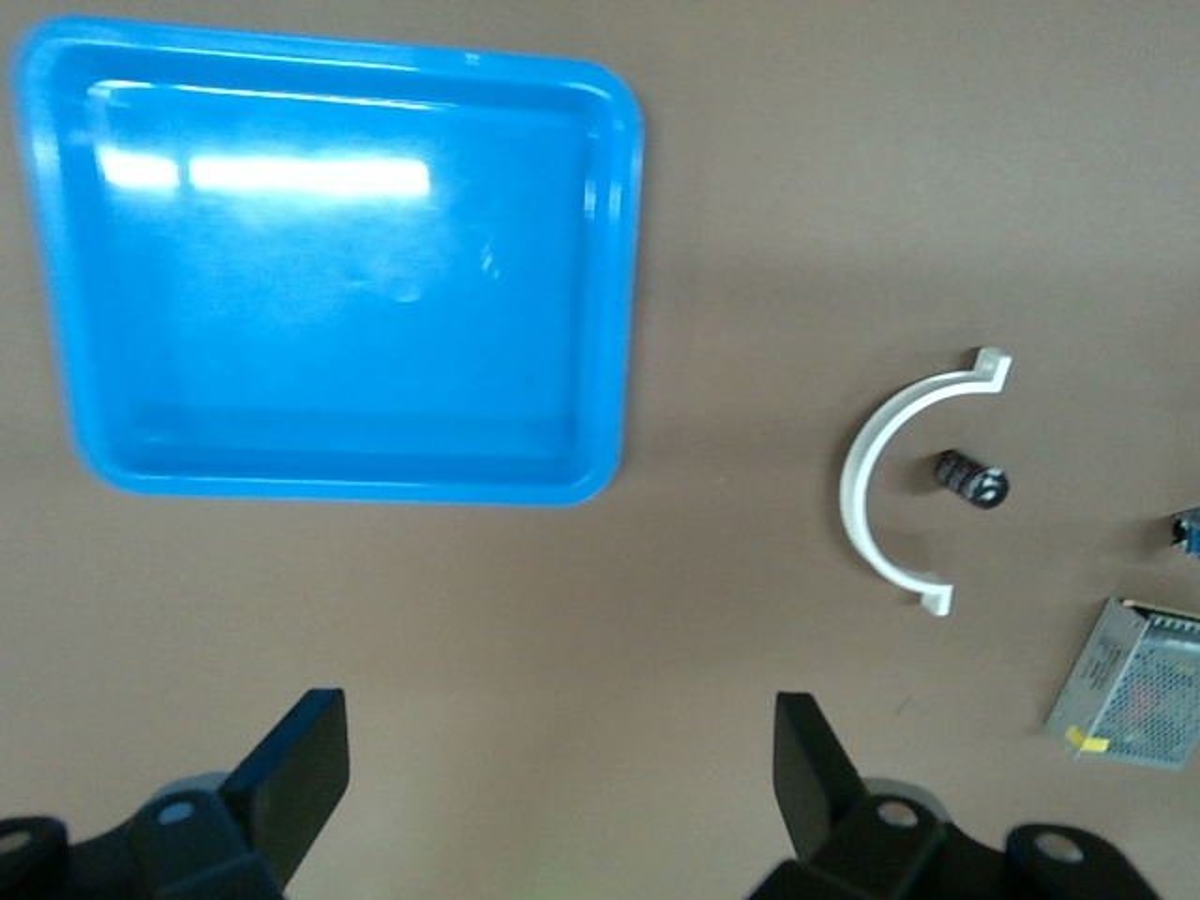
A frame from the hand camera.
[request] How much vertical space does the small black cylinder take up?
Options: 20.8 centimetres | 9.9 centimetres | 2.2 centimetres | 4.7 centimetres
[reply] 4.7 centimetres
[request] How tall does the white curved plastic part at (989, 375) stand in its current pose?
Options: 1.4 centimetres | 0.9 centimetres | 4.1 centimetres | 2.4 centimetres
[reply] 2.4 centimetres
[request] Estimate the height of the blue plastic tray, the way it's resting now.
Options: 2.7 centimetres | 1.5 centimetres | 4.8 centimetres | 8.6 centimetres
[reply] 2.7 centimetres
